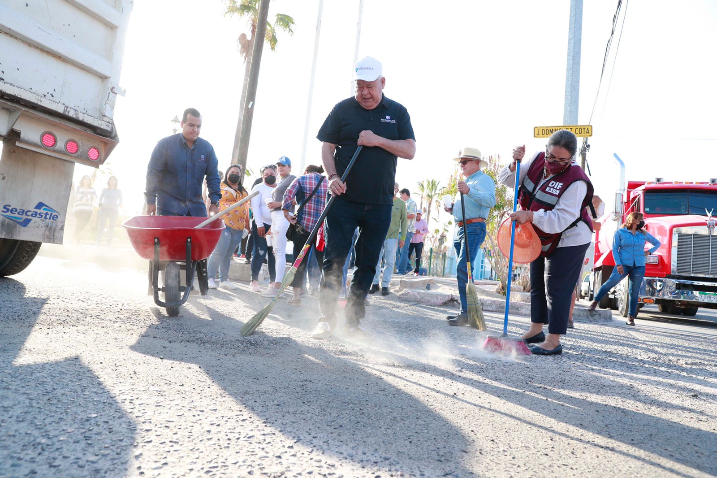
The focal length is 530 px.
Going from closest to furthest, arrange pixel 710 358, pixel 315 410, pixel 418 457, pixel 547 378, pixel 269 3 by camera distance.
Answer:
pixel 418 457, pixel 315 410, pixel 547 378, pixel 710 358, pixel 269 3

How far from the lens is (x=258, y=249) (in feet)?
26.2

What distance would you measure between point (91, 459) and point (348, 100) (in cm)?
346

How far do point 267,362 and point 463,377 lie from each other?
1.20 metres

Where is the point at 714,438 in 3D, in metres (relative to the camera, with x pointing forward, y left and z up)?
(2.43, -1.64, -0.92)

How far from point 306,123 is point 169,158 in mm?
19055

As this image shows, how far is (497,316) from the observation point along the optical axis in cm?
765

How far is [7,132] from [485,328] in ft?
15.0

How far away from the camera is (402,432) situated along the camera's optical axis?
212cm

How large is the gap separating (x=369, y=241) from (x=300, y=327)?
3.41ft

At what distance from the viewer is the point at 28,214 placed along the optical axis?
4.59 m

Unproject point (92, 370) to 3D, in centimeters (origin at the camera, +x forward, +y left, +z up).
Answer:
(255, 128, -64)

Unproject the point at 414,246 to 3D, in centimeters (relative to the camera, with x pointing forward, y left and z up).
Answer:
(1700, -179, -25)

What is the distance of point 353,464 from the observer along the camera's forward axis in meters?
1.78

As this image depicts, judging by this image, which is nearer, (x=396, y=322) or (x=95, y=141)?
(x=95, y=141)

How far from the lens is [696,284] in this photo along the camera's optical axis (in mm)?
9898

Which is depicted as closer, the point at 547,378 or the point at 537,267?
the point at 547,378

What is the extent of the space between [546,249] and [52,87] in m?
4.23

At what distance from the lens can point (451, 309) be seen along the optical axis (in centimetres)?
805

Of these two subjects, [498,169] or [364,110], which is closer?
[364,110]

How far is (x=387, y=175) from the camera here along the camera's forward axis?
4410 mm

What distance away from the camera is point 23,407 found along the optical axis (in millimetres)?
1965

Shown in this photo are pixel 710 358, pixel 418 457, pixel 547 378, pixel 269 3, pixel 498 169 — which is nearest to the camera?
pixel 418 457
